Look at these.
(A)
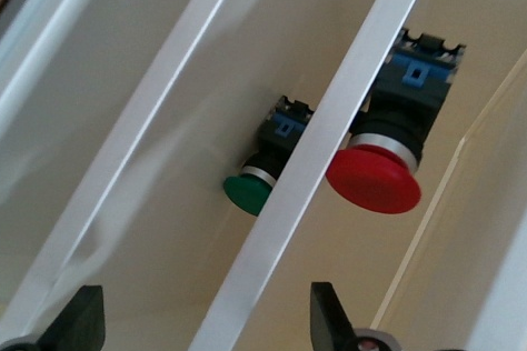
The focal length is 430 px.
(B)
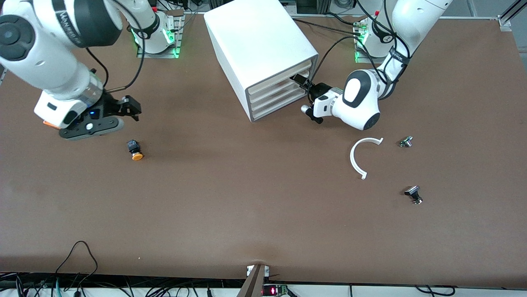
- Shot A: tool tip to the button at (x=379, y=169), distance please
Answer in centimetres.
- 8.3 cm
